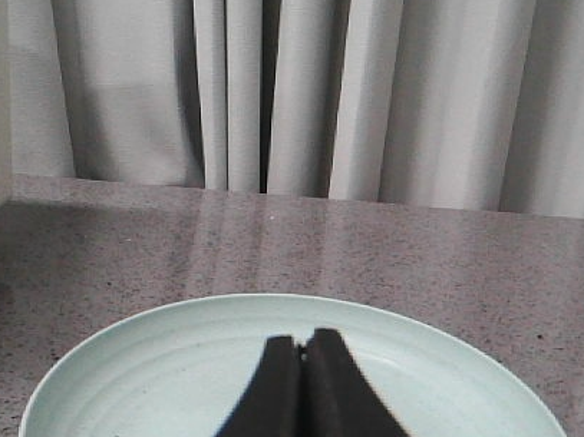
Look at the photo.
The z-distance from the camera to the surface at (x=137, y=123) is 64.3cm.
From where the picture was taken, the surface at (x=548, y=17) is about 61.2cm away.
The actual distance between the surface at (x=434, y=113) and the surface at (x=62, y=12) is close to 33.8cm.
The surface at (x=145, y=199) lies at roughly 57.8cm from the camera.
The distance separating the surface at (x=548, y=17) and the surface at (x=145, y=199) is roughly 38.4cm.
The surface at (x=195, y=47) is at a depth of 60.9cm.
